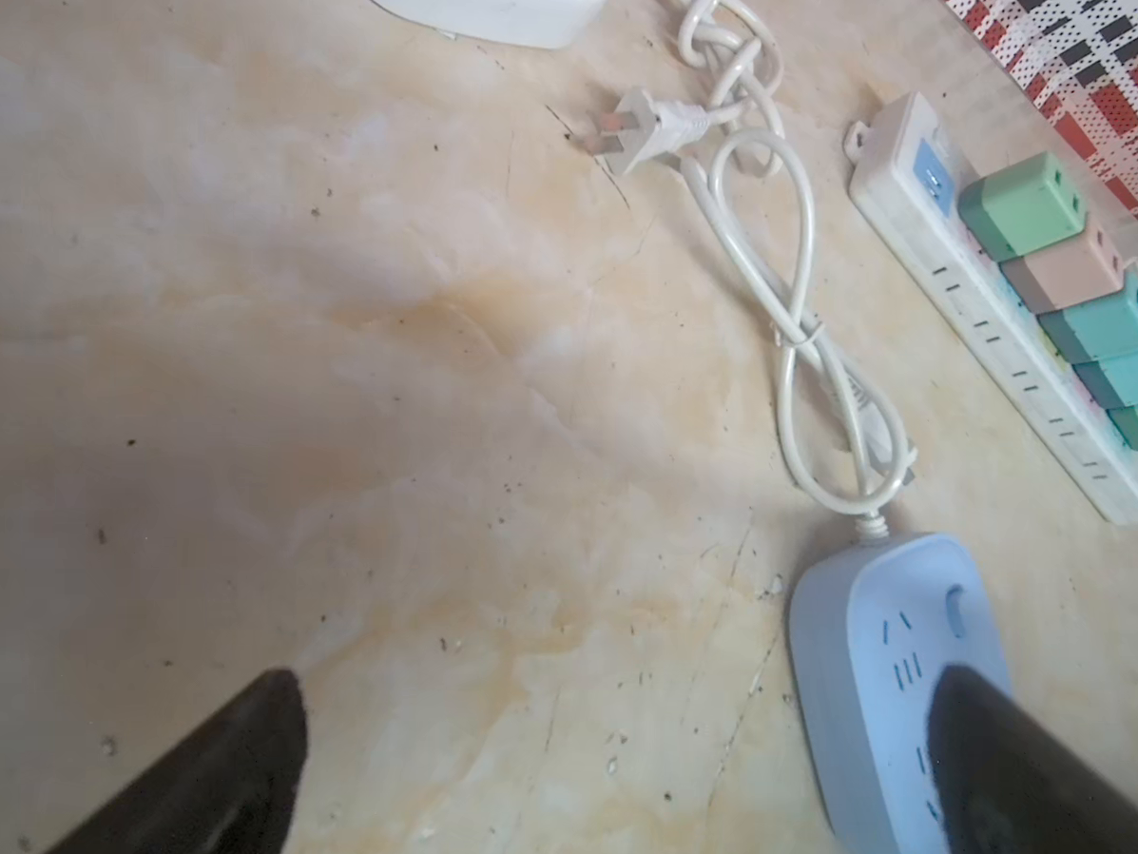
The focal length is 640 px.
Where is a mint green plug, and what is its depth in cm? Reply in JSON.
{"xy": [1024, 207], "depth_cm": 33.5}
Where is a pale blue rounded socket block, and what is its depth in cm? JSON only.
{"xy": [1112, 326], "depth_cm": 35.8}
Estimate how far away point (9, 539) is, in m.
0.125
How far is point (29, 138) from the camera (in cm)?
14.4
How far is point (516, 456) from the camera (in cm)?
19.3
